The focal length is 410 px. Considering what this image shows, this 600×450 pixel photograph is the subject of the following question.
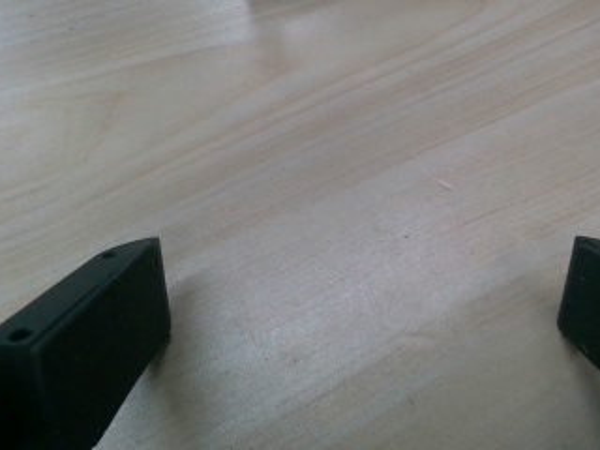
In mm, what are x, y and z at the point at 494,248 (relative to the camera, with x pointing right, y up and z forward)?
(66, -8, 135)

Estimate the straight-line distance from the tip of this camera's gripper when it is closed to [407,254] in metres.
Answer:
0.03

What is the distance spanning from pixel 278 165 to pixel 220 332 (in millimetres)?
64

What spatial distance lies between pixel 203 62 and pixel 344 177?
8.3 centimetres

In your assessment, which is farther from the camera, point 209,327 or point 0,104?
point 0,104

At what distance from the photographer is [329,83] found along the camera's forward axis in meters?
0.17

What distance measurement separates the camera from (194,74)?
0.18 metres

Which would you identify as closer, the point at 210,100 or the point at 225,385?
the point at 225,385

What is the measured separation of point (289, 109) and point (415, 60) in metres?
0.06

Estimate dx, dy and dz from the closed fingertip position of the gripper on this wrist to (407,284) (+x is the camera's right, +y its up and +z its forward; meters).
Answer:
(0.019, -0.012, 0.019)

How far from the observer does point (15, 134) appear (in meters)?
0.17

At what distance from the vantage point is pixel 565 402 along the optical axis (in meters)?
0.11

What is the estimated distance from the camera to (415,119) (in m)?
0.16

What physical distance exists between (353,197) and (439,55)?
8.0 cm

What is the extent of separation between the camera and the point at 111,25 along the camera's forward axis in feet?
0.63

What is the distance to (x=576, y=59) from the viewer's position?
16.8 cm

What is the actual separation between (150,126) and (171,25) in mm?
57

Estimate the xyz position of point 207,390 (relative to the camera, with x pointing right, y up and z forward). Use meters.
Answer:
(-0.027, -0.049, 0.121)

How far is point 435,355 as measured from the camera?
0.397ft

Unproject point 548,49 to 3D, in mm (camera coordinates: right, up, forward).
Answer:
(109, 77, 171)

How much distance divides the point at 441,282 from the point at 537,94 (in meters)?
0.09

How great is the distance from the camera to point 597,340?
0.08 m

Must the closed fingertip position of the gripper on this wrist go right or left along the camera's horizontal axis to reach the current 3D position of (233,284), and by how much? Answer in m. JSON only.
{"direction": "left", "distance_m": 0.038}

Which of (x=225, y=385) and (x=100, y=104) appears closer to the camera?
(x=225, y=385)

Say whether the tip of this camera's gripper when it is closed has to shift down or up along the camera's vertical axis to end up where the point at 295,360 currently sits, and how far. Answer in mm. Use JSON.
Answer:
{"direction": "down", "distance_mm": 33}

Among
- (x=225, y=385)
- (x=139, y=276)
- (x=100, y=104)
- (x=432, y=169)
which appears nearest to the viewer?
(x=139, y=276)

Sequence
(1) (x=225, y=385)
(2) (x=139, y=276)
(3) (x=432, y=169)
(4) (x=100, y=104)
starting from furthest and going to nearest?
1. (4) (x=100, y=104)
2. (3) (x=432, y=169)
3. (1) (x=225, y=385)
4. (2) (x=139, y=276)
